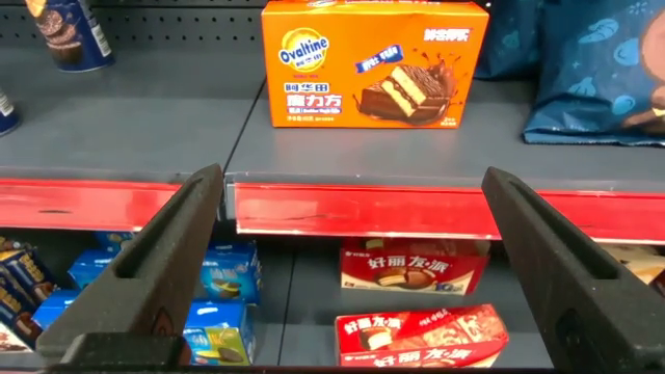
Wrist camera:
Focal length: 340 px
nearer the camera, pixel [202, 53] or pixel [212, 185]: Pixel [212, 185].
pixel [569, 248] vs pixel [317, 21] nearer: Pixel [569, 248].
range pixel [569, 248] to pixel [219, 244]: 567 mm.
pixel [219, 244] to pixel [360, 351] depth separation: 113 mm.
